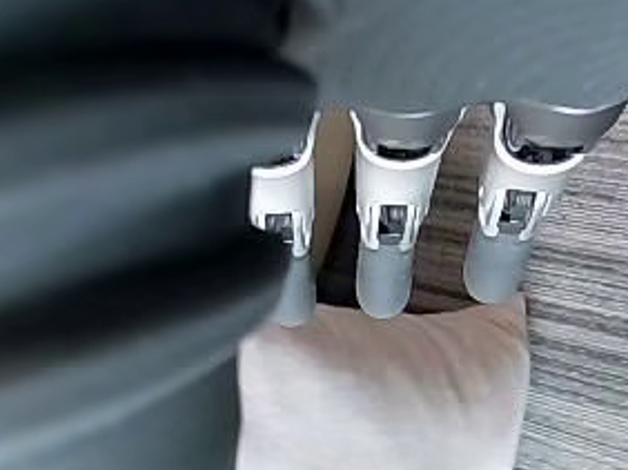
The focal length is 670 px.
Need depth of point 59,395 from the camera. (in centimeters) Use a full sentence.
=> The depth of point 59,395 is 5.1 cm.
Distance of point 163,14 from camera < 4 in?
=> yes
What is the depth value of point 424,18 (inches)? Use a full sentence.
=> Point 424,18 appears at a camera distance of 3.0 in.
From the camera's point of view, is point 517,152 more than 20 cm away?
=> no
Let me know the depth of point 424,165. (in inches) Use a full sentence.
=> The camera is separated from point 424,165 by 5.9 in.
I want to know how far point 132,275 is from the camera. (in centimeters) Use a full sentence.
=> Point 132,275 lies at roughly 5.6 cm from the camera.
